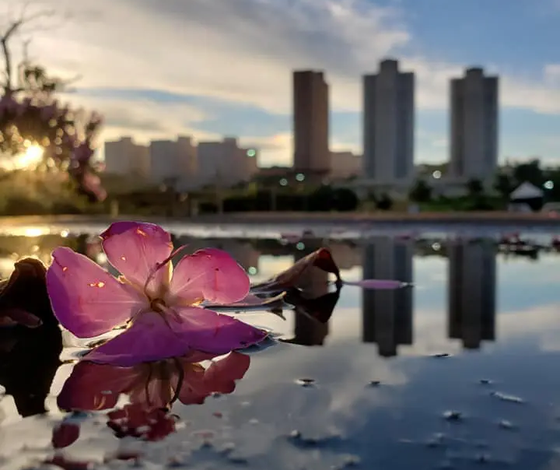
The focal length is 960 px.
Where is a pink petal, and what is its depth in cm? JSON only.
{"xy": [141, 343], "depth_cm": 27.6}
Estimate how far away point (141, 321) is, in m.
0.28
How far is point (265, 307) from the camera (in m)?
0.40
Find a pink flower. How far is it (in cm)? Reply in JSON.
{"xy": [149, 298], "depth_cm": 28.6}
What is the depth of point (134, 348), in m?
0.28
